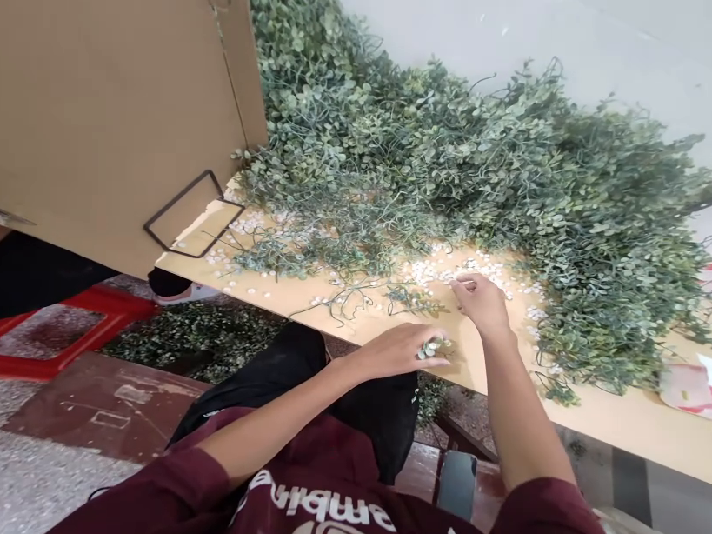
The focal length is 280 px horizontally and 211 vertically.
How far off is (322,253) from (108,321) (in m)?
0.937

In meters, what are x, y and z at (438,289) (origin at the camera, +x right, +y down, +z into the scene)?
(0.149, 0.055, 0.483)

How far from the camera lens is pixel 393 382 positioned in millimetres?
527

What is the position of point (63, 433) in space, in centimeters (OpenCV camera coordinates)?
(-49.3, 37.3, 48.8)

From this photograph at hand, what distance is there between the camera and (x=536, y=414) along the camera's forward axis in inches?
11.97

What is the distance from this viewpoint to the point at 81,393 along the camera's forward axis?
520 millimetres

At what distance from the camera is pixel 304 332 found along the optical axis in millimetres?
627

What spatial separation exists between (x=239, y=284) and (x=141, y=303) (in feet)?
3.093

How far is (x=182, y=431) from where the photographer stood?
473mm

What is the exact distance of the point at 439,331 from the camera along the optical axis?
371 mm

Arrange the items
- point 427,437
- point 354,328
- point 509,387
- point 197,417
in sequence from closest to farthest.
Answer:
point 509,387 → point 354,328 → point 197,417 → point 427,437

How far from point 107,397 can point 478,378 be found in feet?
2.148

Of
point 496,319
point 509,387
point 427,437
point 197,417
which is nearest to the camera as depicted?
point 509,387

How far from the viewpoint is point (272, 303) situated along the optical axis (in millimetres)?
420

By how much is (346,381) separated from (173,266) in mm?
338

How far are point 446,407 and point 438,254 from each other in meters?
0.997

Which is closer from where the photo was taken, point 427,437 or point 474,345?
point 474,345

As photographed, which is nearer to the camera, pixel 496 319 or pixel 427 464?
pixel 496 319

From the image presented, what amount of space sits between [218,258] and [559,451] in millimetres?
548

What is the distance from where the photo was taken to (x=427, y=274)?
0.495 metres

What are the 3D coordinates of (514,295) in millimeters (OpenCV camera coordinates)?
(308, 73, 513)

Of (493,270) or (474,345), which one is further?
(493,270)

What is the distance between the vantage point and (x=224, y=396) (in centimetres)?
48.1
